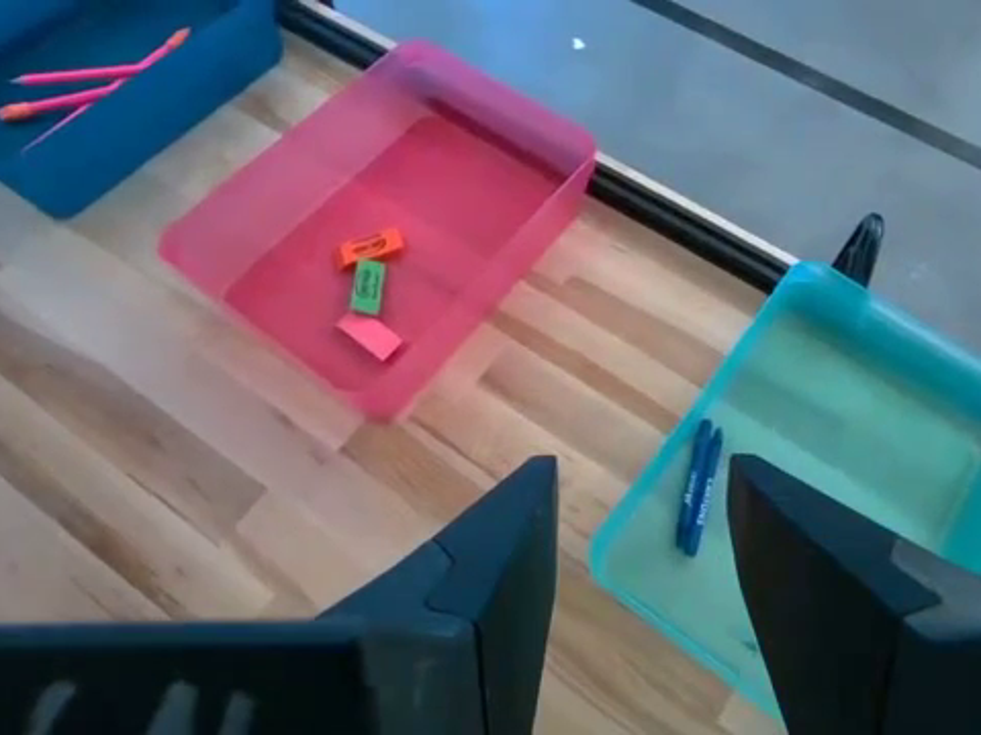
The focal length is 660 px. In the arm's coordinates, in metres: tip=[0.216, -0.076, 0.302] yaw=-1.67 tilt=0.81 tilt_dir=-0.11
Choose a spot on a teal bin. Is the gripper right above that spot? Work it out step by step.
Teal bin: pixel (847, 397)
Where the gripper would land: (602, 632)
Error right in the picture ≈ 0.177 m
Error up in the picture ≈ 0.158 m
Picture right, in the arm's axes = (cos(yaw), sin(yaw)) = (cos(-1.67), sin(-1.67)) = (-0.099, -0.995)
Picture up, in the arm's axes = (-sin(yaw), cos(yaw)) = (0.995, -0.099)
Move = error right * picture right + error up * picture up = 0.177 * (-0.099, -0.995) + 0.158 * (0.995, -0.099) = (0.140, -0.192) m
Goal = tip + move = (0.216, -0.076) + (0.140, -0.192) = (0.356, -0.268) m
Distance to move = sqrt(0.140^2 + (-0.192)^2) = 0.238 m
Lined up (within 0.02 m)? 0.238 >= 0.02, so no
